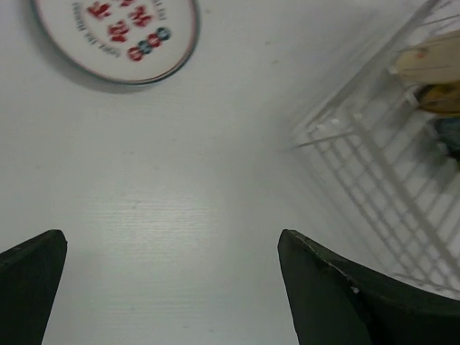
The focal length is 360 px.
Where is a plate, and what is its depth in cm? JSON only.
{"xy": [128, 30], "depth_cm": 36.6}
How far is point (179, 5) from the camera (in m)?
0.40
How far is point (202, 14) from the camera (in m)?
0.42
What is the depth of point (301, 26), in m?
0.47
